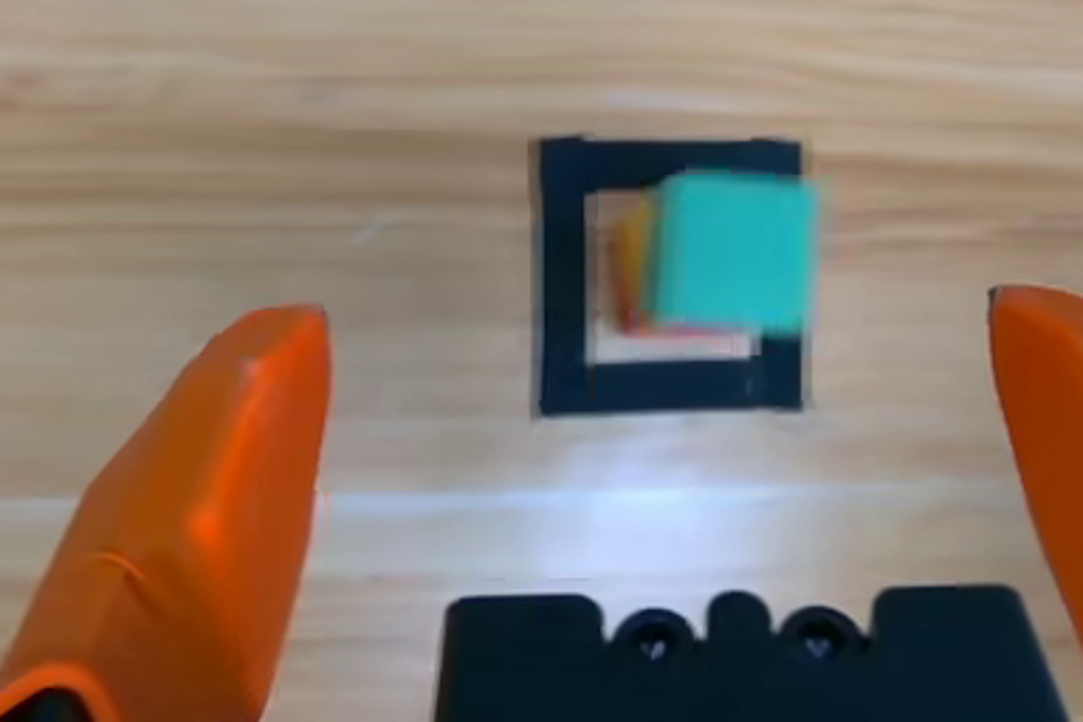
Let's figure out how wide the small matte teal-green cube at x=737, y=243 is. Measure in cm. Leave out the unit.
4.9
